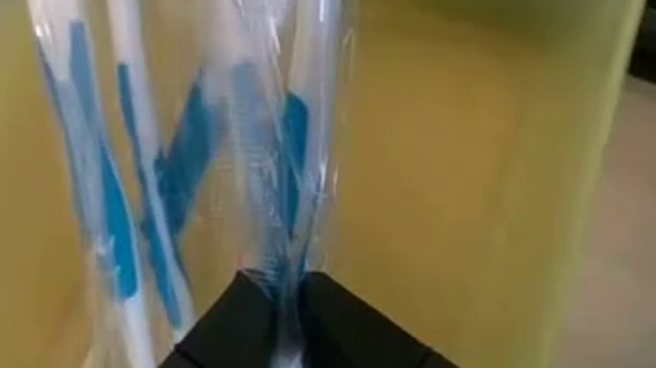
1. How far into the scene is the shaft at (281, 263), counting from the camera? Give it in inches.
4.2 in
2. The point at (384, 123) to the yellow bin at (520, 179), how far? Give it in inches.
1.6 in
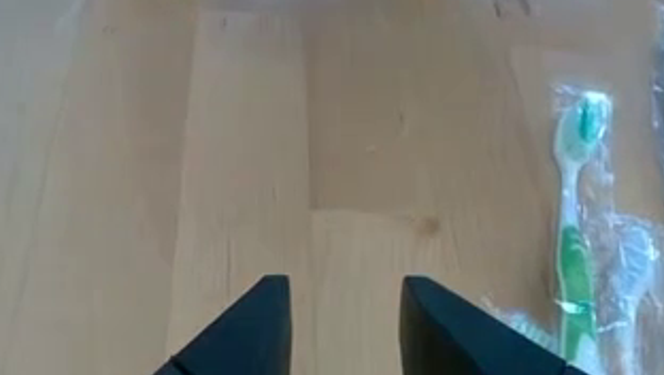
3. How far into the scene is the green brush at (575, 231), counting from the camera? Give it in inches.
10.1 in
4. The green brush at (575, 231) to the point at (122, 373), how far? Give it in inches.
6.5 in
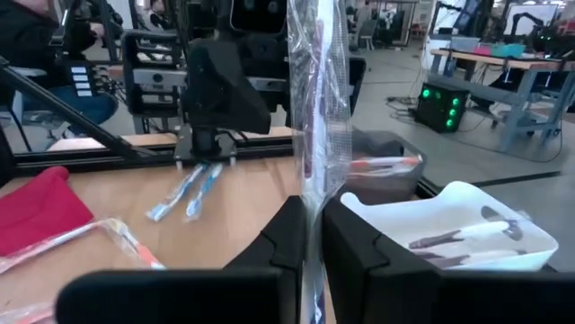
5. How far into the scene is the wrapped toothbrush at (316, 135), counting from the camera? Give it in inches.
4.1 in
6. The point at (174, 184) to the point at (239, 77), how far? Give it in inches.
15.9 in
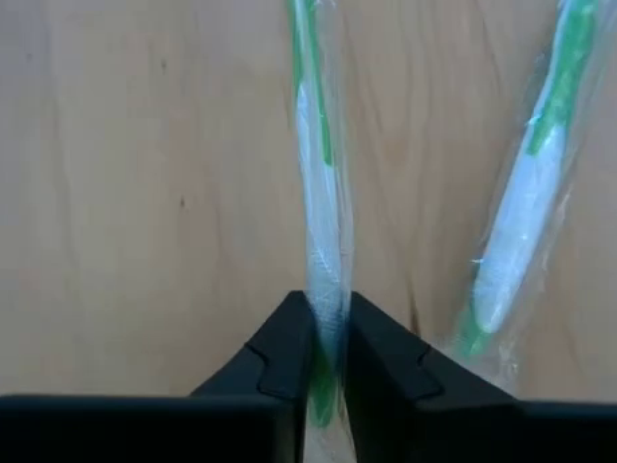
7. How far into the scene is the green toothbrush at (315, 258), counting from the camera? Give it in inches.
5.1 in
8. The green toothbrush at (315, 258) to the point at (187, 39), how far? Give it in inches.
3.3 in
